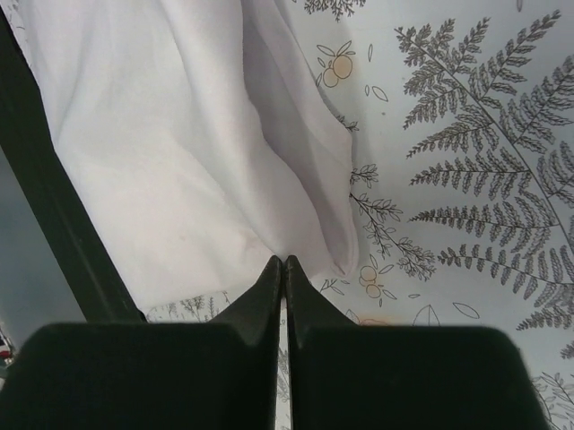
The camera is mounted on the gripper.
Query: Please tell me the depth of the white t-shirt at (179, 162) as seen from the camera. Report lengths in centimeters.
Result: Around 18.6 centimeters.
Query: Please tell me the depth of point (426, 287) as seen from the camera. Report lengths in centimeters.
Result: Around 17.4 centimeters.
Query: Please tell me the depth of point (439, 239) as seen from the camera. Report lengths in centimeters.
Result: Around 16.3 centimeters.
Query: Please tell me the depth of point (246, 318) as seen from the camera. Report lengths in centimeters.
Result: Around 8.3 centimeters.
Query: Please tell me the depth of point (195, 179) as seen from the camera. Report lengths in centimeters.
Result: Around 18.6 centimeters.
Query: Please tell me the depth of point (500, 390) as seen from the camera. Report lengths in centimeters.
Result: Around 3.0 centimeters.
